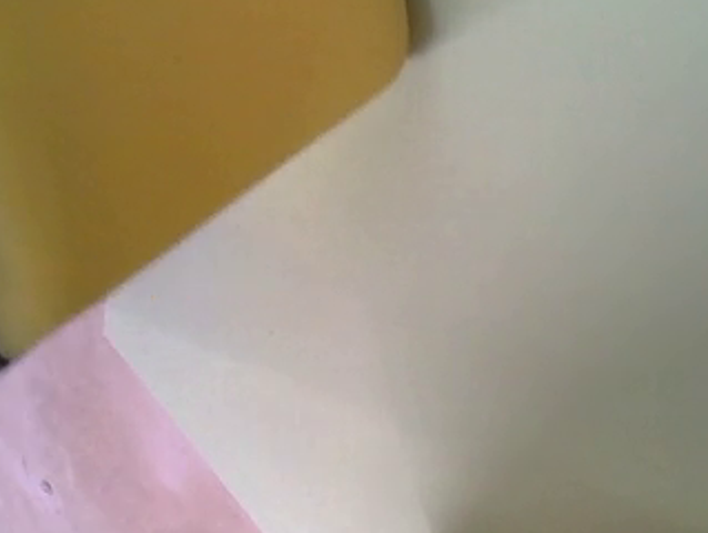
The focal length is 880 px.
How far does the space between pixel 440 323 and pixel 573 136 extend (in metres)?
0.02

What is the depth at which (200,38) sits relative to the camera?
0.05 metres

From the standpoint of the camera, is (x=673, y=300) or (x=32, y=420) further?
(x=32, y=420)

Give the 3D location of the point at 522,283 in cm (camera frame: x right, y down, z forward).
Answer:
(1.4, 0.1, 7.2)

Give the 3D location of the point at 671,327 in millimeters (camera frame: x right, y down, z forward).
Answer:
(23, 4, 62)

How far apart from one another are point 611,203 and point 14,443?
0.16 metres

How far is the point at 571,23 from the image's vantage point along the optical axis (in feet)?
0.21

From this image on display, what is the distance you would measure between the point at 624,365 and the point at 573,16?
27 mm

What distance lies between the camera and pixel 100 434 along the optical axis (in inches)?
5.96

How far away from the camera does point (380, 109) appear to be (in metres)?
0.08

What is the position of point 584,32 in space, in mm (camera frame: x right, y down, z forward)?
(17, -17, 62)

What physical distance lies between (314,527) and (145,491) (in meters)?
0.05

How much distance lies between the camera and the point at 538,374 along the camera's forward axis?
0.241ft

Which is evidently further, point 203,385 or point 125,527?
point 125,527

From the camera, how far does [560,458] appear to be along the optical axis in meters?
0.07

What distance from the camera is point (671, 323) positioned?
62mm

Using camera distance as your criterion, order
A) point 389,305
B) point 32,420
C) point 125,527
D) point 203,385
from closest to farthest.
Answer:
point 389,305
point 203,385
point 125,527
point 32,420

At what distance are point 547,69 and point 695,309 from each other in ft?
0.07

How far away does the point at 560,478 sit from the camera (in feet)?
0.24

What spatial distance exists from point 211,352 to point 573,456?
0.186 feet

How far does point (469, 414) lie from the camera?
81 mm

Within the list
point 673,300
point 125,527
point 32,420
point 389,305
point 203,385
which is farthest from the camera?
point 32,420

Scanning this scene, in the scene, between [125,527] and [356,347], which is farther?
[125,527]
